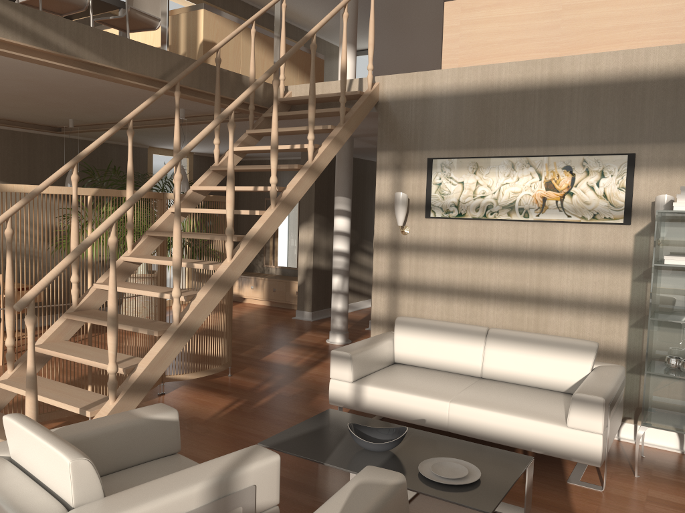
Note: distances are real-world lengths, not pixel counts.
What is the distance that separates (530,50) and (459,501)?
3.47 m

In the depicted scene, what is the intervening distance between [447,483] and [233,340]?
15.0 ft

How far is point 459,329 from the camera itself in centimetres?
432

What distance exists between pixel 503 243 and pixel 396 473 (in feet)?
9.03

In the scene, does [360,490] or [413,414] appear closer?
[360,490]

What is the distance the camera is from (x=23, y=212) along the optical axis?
23.4ft

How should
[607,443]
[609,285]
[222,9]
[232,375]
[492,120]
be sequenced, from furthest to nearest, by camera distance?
1. [222,9]
2. [232,375]
3. [492,120]
4. [609,285]
5. [607,443]

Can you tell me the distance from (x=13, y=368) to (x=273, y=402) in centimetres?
193

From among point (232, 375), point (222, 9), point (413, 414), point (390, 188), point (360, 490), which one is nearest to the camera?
point (360, 490)

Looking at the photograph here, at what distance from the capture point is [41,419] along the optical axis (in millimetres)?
3874

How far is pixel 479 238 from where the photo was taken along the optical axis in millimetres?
4661

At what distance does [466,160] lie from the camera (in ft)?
15.3

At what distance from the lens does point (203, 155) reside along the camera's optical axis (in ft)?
31.3

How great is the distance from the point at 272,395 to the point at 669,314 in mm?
2984

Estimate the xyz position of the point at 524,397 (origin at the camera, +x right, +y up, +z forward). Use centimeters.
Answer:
(115, -89, 374)

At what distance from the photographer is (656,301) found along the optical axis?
378 cm

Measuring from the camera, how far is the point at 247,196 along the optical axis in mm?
10231

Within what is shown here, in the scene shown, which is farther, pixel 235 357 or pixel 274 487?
pixel 235 357

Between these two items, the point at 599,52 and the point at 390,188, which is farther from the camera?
the point at 390,188

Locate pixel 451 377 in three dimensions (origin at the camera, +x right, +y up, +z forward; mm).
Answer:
(763, -848, 4167)

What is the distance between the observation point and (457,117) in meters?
4.70

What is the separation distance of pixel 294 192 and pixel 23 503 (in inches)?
104

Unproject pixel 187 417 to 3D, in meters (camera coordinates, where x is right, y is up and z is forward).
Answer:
(-1.13, -1.18, 4.34)
